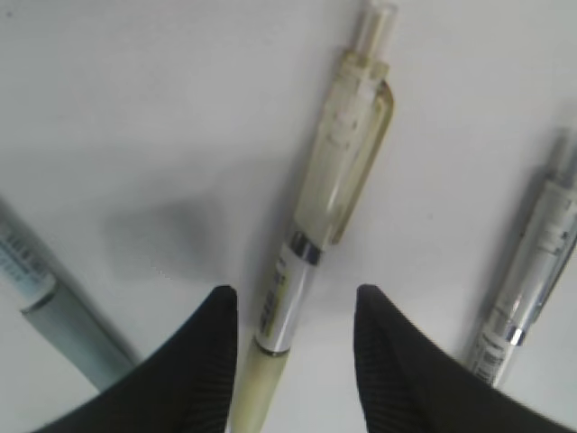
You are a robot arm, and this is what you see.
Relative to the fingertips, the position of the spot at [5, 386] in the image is lower.
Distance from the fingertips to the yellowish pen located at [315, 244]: 0.023 m.
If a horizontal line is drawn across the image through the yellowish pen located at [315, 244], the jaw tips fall below it.
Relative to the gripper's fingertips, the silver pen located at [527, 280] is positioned 0.063 m to the right, 0.009 m up and 0.005 m forward.
